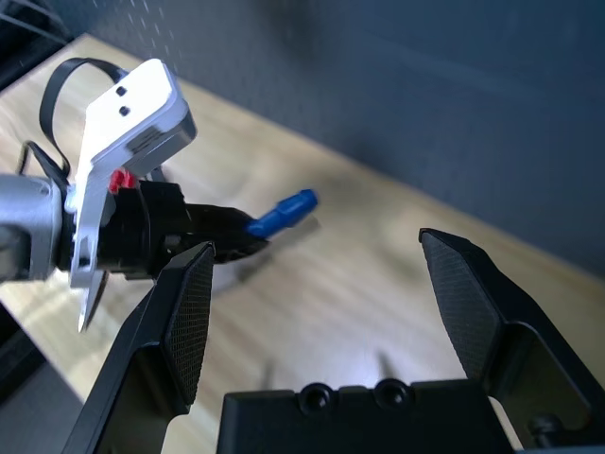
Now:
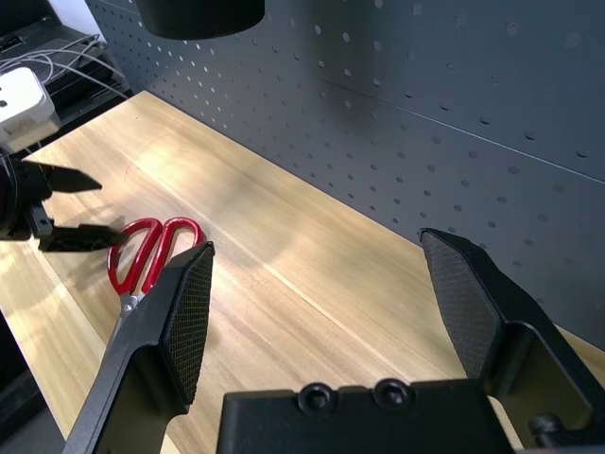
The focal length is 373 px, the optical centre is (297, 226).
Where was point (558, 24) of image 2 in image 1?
out of view
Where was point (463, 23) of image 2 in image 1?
out of view
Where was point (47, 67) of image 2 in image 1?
out of view
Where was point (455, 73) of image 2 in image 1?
out of view
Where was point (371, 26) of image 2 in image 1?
out of view
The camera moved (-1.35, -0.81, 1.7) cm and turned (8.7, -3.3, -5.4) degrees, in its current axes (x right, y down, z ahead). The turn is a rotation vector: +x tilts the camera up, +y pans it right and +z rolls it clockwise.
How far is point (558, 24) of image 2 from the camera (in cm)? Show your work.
Same point in image 1: out of view, so can't triangulate
Depth by eye ≈ 14.6 cm
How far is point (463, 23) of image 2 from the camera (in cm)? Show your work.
Same point in image 1: out of view, so can't triangulate
Depth by eye ≈ 16.9 cm
